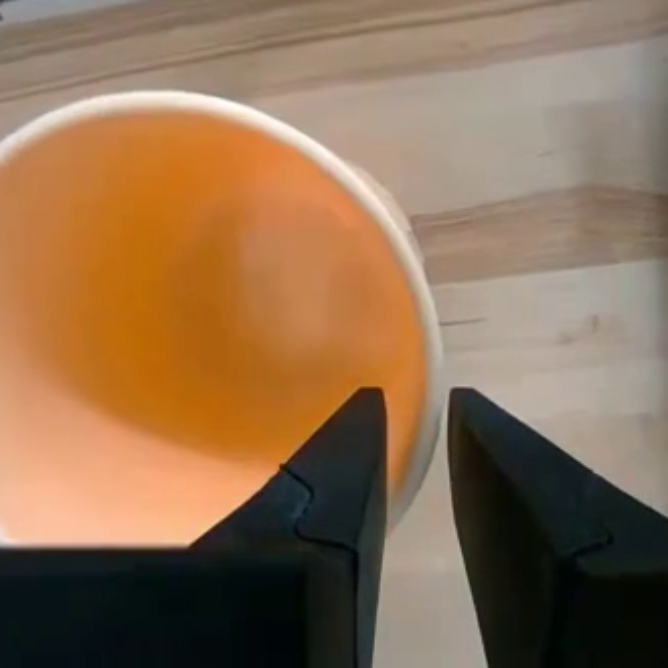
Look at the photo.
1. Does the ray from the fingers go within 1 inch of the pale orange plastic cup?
No.
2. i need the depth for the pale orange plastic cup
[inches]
6.4
